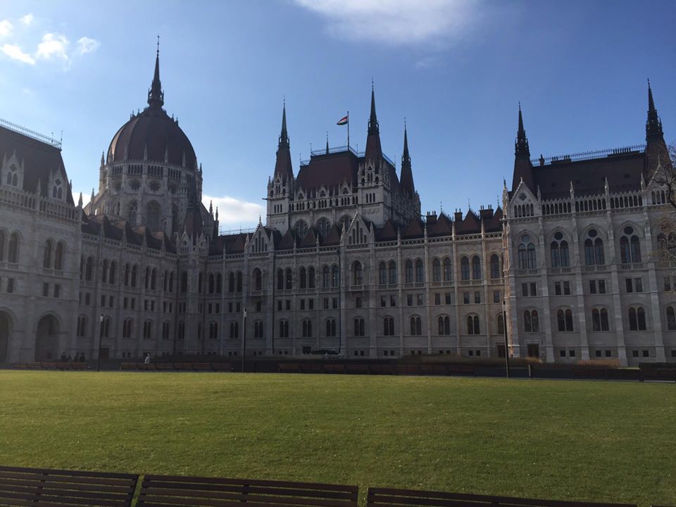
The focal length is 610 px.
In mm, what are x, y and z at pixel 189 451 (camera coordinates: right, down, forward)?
(-3635, 4861, 14898)

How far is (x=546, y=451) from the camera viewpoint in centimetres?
1526

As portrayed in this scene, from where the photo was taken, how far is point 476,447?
1562cm

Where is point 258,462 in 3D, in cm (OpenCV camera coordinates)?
(-184, 481, 1396)

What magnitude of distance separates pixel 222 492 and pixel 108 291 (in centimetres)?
7489

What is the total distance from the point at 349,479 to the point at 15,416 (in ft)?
41.9

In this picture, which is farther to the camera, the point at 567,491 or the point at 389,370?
the point at 389,370

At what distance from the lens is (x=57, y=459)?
46.2 ft

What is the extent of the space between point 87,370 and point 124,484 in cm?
4698

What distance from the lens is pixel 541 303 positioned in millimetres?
70375

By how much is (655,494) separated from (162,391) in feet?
73.3

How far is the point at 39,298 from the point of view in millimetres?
67000

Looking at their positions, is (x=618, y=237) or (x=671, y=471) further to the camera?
(x=618, y=237)

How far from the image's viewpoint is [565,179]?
246 feet

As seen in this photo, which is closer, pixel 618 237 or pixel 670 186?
pixel 670 186

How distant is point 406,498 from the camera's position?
372 inches

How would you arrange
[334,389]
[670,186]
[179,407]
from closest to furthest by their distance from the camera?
[179,407] → [334,389] → [670,186]

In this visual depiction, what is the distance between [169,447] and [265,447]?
7.94 feet

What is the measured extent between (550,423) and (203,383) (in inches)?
814

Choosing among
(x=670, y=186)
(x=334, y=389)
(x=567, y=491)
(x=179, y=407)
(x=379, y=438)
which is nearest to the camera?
(x=567, y=491)

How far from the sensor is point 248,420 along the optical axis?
1927 centimetres

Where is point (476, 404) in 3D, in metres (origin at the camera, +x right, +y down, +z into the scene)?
(5.39, 5.88, 23.66)

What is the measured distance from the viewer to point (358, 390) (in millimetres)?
29609
